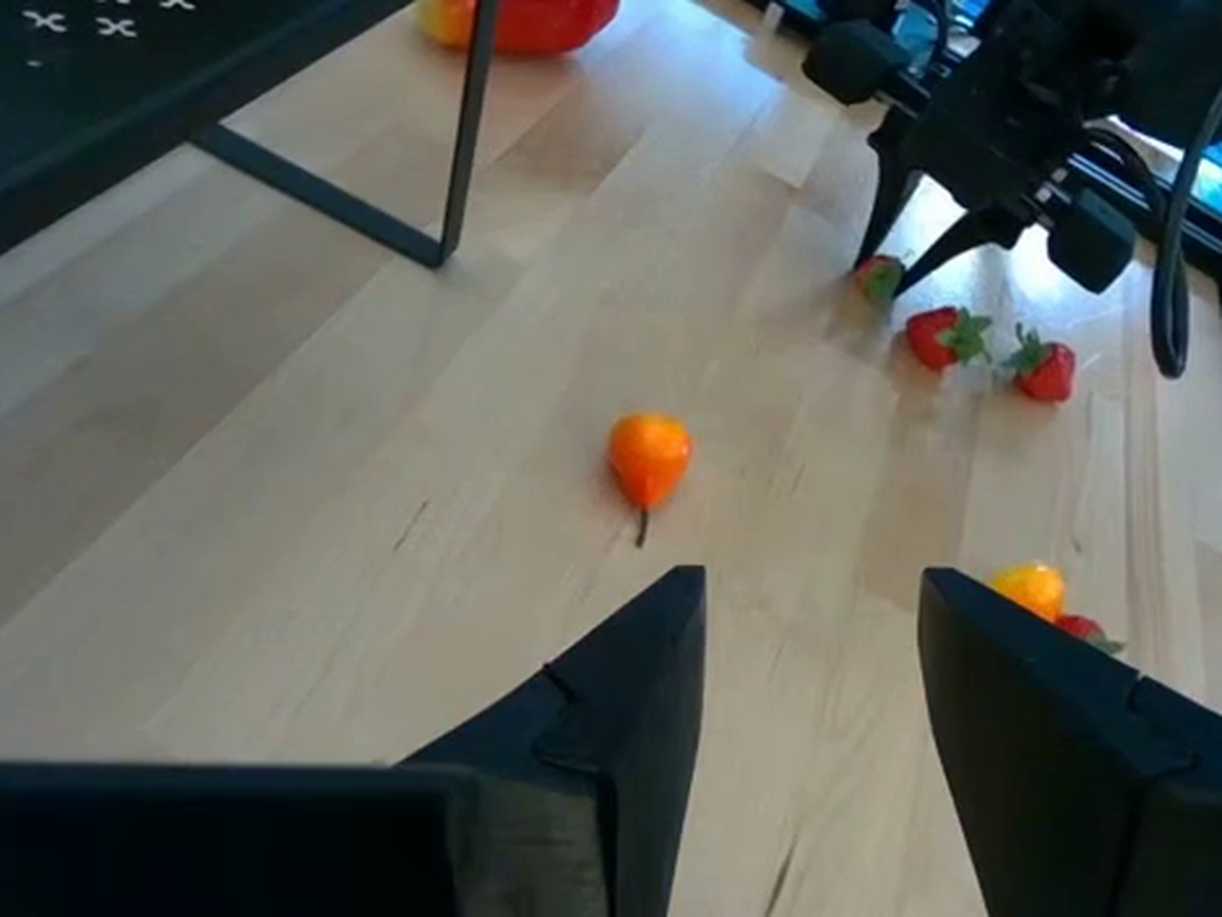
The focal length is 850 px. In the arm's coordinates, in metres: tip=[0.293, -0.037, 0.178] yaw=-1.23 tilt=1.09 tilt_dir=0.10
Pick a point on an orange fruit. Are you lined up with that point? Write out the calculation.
Orange fruit: at (1027, 582)
Where the gripper would land if it went straight down: (504, 898)
Offset right in the picture ≈ 0.192 m
Offset up in the picture ≈ 0.132 m
Picture right, in the arm's axes = (cos(yaw), sin(yaw)) = (cos(-1.23), sin(-1.23)) = (0.334, -0.942)
Picture up, in the arm's axes = (-sin(yaw), cos(yaw)) = (0.942, 0.334)
Move = offset right * picture right + offset up * picture up = 0.192 * (0.334, -0.942) + 0.132 * (0.942, 0.334) = (0.188, -0.137) m
Target = tip + move = (0.293, -0.037) + (0.188, -0.137) = (0.481, -0.174) m
Length of the move = sqrt(0.188^2 + (-0.137)^2) = 0.233 m
Lined up (within 0.02 m)? 0.233 >= 0.02, so no
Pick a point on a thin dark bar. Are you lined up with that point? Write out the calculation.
Thin dark bar: at (235, 147)
Where the gripper would land if it went straight down: (504, 898)
Offset right in the picture ≈ -0.166 m
Offset up in the picture ≈ 0.275 m
Picture right, in the arm's axes = (cos(yaw), sin(yaw)) = (cos(-1.23), sin(-1.23)) = (0.334, -0.942)
Picture up, in the arm's axes = (-sin(yaw), cos(yaw)) = (0.942, 0.334)
Move = offset right * picture right + offset up * picture up = -0.166 * (0.334, -0.942) + 0.275 * (0.942, 0.334) = (0.204, 0.248) m
Target = tip + move = (0.293, -0.037) + (0.204, 0.248) = (0.497, 0.211) m
Length of the move = sqrt(0.204^2 + 0.248^2) = 0.321 m
Lined up (within 0.02 m)? 0.321 >= 0.02, so no
